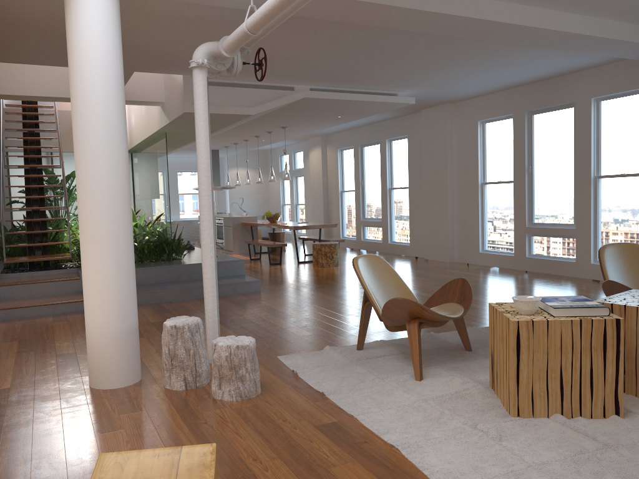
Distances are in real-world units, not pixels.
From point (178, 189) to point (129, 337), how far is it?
13.6 meters

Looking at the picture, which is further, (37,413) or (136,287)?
(136,287)

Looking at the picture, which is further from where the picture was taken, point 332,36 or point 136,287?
point 136,287

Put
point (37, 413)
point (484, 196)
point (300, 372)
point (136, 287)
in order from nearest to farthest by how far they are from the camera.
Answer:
point (37, 413) < point (300, 372) < point (136, 287) < point (484, 196)

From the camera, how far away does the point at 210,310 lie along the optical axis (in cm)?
398

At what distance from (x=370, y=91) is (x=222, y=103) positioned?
2249mm

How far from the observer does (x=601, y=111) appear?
7074 mm

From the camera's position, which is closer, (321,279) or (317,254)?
(321,279)

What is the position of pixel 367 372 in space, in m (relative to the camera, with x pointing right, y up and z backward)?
(0.32, -0.87, -3.64)

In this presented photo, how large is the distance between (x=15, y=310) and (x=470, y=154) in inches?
272

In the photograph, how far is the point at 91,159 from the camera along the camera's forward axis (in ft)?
11.2

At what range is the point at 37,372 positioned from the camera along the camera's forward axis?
3.94m

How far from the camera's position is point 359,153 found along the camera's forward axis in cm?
1227

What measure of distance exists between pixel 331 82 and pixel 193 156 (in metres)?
9.43

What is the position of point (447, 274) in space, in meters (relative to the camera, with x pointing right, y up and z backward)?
(1.88, -0.51, -8.15)

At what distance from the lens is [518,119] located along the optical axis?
26.8ft

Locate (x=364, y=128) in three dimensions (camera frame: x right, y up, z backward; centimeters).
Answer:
(97, 240, -1201)

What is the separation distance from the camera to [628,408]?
2.89 m

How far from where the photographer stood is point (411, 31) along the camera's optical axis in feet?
17.0

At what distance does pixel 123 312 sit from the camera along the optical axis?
11.6 ft

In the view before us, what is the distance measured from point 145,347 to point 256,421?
1.95 metres

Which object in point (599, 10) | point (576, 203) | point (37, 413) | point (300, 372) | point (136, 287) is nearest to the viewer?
point (37, 413)

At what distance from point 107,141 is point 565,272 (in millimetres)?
6350
